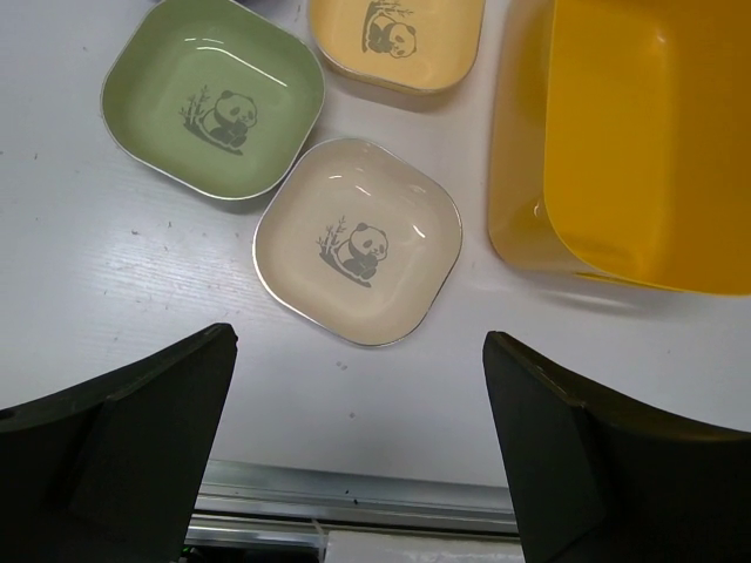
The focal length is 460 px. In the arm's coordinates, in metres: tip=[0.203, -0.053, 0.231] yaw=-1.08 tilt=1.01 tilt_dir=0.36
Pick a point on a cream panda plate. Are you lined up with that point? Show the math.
Cream panda plate: at (358, 241)
Going straight down, the gripper lands at: (308, 338)
Gap right in the picture: about 0.038 m
Gap up in the picture: about 0.080 m
Picture right, in the arm's axes = (cos(yaw), sin(yaw)) = (cos(-1.08), sin(-1.08)) = (0.471, -0.882)
Picture up, in the arm's axes = (-sin(yaw), cos(yaw)) = (0.882, 0.471)
Move = gap right * picture right + gap up * picture up = 0.038 * (0.471, -0.882) + 0.080 * (0.882, 0.471) = (0.088, 0.004) m
Goal = tip + move = (0.203, -0.053) + (0.088, 0.004) = (0.291, -0.049) m
Length of the move = sqrt(0.088^2 + 0.004^2) = 0.088 m
Lined up (within 0.02 m)? 0.088 >= 0.02, so no
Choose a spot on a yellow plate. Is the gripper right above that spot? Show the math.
Yellow plate: at (407, 46)
Going straight down, the gripper lands at: (308, 338)
Gap right in the picture: about 0.079 m
Gap up in the picture: about 0.256 m
Picture right, in the arm's axes = (cos(yaw), sin(yaw)) = (cos(-1.08), sin(-1.08)) = (0.471, -0.882)
Picture up, in the arm's axes = (-sin(yaw), cos(yaw)) = (0.882, 0.471)
Move = gap right * picture right + gap up * picture up = 0.079 * (0.471, -0.882) + 0.256 * (0.882, 0.471) = (0.263, 0.051) m
Goal = tip + move = (0.203, -0.053) + (0.263, 0.051) = (0.466, -0.002) m
Length of the move = sqrt(0.263^2 + 0.051^2) = 0.268 m
Lined up (within 0.02 m)? 0.268 >= 0.02, so no
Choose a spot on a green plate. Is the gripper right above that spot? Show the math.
Green plate: at (212, 94)
Going straight down, the gripper lands at: (308, 338)
Gap right in the picture: about -0.082 m
Gap up in the picture: about 0.194 m
Picture right, in the arm's axes = (cos(yaw), sin(yaw)) = (cos(-1.08), sin(-1.08)) = (0.471, -0.882)
Picture up, in the arm's axes = (-sin(yaw), cos(yaw)) = (0.882, 0.471)
Move = gap right * picture right + gap up * picture up = -0.082 * (0.471, -0.882) + 0.194 * (0.882, 0.471) = (0.132, 0.164) m
Goal = tip + move = (0.203, -0.053) + (0.132, 0.164) = (0.335, 0.111) m
Length of the move = sqrt(0.132^2 + 0.164^2) = 0.211 m
Lined up (within 0.02 m)? 0.211 >= 0.02, so no
